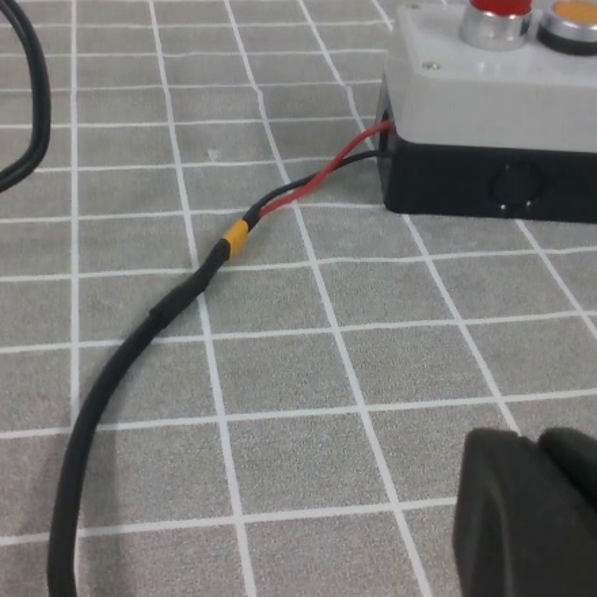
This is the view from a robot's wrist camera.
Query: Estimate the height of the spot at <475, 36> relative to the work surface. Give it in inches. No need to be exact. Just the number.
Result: 3
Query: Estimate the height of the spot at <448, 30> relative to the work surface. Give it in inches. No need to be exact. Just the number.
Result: 3
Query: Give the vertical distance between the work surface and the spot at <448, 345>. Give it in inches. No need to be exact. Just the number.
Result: 0
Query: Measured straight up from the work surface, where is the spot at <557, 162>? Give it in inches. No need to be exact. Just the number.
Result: 1
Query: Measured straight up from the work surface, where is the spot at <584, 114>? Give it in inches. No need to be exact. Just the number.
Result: 2
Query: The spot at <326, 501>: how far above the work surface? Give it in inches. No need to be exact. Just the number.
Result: 0
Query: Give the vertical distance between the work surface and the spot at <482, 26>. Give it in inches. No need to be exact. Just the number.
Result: 3
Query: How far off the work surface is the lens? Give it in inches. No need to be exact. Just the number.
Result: 8
